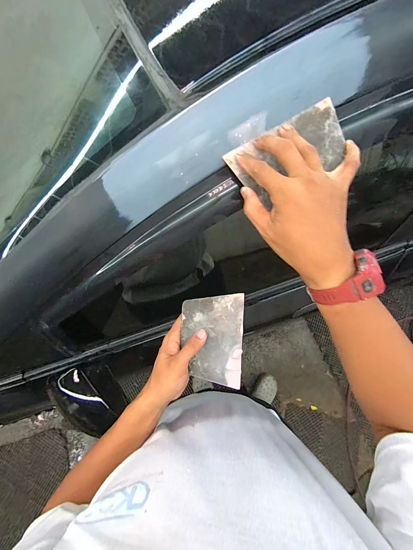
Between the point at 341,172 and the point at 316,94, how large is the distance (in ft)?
0.35

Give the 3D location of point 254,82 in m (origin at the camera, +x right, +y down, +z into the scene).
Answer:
(0.056, -0.225, 0.292)

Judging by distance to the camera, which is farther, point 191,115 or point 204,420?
point 204,420

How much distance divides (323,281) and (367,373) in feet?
0.40

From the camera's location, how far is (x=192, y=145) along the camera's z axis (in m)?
0.31

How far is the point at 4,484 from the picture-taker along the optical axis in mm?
1263

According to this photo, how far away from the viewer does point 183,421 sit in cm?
42.5

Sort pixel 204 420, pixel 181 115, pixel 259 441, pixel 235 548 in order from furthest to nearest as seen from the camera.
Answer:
pixel 204 420
pixel 259 441
pixel 181 115
pixel 235 548

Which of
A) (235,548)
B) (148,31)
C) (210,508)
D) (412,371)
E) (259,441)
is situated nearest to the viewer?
(235,548)

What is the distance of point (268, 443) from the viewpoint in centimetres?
34.2

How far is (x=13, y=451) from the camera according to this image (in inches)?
52.28

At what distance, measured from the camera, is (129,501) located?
0.814 ft

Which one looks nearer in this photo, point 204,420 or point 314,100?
point 314,100

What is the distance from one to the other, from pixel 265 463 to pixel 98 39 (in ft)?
4.16

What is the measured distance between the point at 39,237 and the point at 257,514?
424 mm

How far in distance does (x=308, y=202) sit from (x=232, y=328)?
0.22 meters

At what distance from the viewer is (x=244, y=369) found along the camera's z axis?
5.178 ft

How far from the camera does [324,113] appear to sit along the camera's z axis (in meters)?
0.31

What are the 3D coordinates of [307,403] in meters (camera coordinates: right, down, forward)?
(0.561, 0.715, 1.391)

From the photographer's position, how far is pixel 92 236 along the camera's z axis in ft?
1.17

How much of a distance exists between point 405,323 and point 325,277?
1725 millimetres

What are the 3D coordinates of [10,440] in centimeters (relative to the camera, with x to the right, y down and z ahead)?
(-105.2, 88.9, 134.5)

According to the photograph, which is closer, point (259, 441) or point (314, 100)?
point (314, 100)
